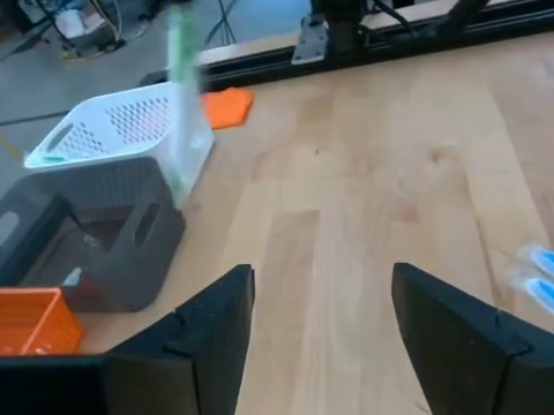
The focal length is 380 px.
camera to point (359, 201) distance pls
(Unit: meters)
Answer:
0.367
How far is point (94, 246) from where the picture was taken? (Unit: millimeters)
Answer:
441
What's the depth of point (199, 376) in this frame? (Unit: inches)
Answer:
2.5
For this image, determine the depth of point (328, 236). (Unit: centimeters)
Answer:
34.7
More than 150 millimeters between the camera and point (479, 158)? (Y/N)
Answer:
Y
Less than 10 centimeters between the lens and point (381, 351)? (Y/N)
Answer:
N
